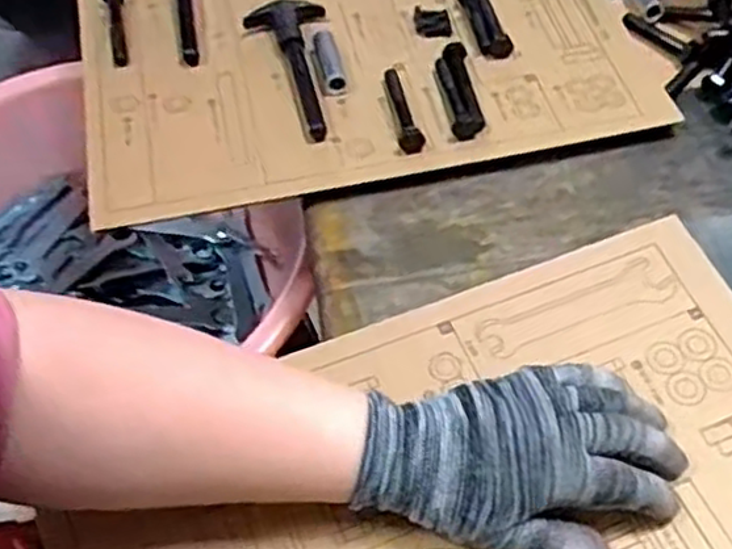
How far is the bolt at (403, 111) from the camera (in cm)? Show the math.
Edges: (387, 69), (415, 154)
Actual size: about 5.8 cm
Size in the image = sqrt((415 - 387)^2 + (154 - 69)^2) = 89 px
Focal length: about 860 px
Depth = focal length * actual size / size in the image = 860 * 5.8 / 89 = 56.0 cm
